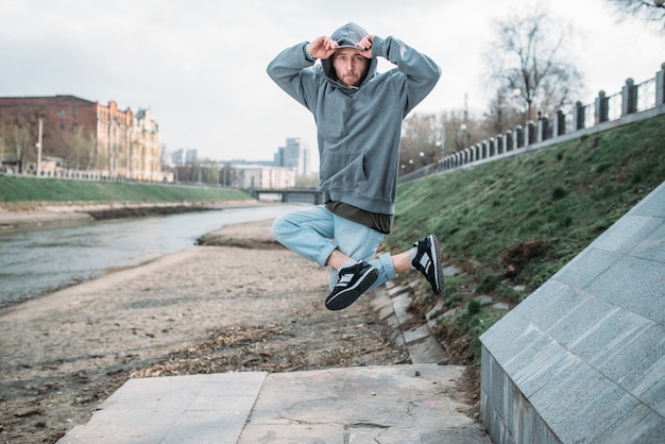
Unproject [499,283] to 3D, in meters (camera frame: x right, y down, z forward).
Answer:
(2.23, 0.81, 7.59)

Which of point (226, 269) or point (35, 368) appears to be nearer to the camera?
point (35, 368)

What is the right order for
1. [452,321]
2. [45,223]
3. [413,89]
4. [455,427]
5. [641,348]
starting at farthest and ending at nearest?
1. [45,223]
2. [452,321]
3. [455,427]
4. [413,89]
5. [641,348]

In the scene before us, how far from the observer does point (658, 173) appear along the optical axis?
858 cm

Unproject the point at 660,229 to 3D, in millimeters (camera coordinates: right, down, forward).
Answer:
(1977, 48, 3436)

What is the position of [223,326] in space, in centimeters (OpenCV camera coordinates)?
(-200, 192, 1044)

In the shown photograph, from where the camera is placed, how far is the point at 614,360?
2635 millimetres

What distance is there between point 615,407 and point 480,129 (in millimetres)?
68536

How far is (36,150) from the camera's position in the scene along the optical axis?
231ft

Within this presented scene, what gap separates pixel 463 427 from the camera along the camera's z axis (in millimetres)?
4148

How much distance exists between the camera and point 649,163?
9.12 metres

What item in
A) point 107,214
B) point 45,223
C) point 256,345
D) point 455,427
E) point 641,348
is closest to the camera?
point 641,348

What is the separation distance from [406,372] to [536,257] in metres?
2.83

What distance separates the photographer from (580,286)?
3.69m

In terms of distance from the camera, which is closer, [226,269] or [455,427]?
[455,427]

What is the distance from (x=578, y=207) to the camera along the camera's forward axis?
8.75 m

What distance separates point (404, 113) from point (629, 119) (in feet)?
48.5

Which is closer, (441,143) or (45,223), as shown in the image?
(45,223)

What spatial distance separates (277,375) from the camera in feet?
18.9

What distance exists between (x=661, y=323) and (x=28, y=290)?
16.9m

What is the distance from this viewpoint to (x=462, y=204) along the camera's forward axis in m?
16.2

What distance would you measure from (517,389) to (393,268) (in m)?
1.01

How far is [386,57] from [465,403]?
9.54 feet
